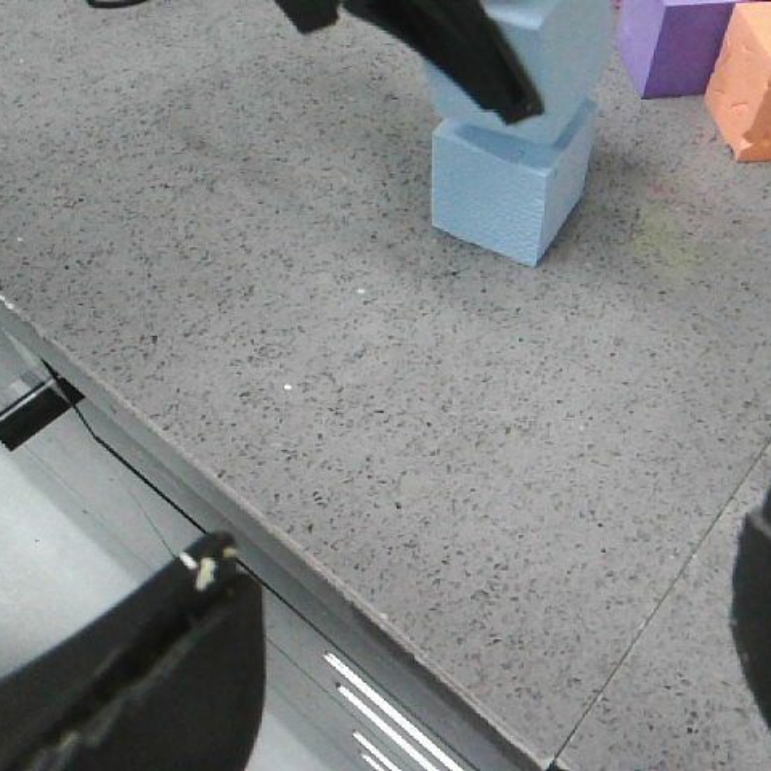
Q: Is the purple cube to your left, gripper-wise? Reply YES or NO.
A: NO
Q: In the approach direction, what's the distance between the fingertips and the purple cube?
A: 15 inches
Q: Where is the purple cube vertically relative to where my hand is pointing, in the wrist camera image?
A: up by 3 inches
